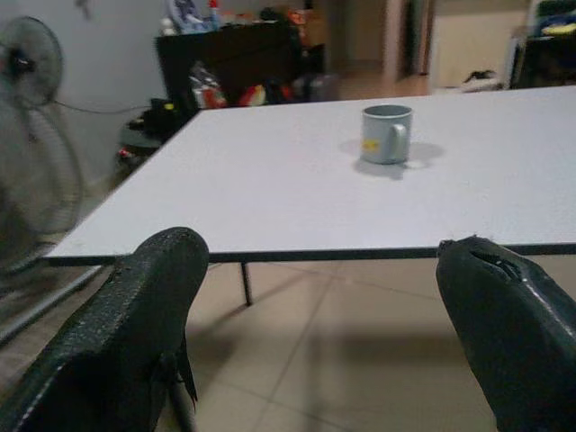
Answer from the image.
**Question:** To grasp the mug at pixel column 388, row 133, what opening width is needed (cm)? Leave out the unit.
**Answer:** 6.6

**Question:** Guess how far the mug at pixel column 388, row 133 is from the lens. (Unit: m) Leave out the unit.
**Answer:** 0.499

